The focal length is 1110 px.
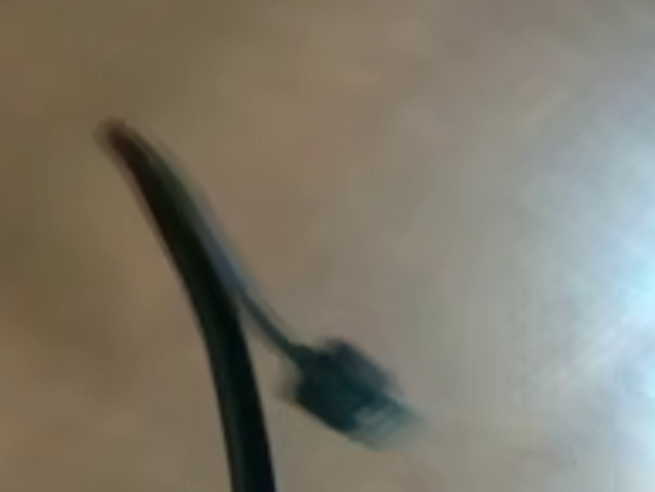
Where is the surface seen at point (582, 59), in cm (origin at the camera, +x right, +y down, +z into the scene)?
(6.6, -4.8, 28.9)

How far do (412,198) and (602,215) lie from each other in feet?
0.167

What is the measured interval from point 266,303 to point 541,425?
0.080 meters

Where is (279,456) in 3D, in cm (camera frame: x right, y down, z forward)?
(-1.2, 5.4, 28.2)

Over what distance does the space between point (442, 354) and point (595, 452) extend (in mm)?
50

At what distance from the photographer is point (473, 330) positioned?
28.8 cm

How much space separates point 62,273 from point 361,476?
92mm

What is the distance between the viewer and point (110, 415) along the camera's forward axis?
0.902ft

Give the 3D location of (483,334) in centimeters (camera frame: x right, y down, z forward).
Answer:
(4.0, 2.3, 28.9)

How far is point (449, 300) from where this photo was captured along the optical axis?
0.941 feet

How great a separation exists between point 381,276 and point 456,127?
0.141ft

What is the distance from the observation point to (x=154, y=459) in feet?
0.909

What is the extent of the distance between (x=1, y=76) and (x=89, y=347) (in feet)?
0.231

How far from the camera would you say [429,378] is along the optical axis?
11.30 inches

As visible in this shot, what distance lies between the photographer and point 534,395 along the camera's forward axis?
0.956ft

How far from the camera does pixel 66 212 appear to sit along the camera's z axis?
0.889 feet

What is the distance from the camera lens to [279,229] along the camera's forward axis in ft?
0.916

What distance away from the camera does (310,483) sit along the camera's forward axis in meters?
0.284
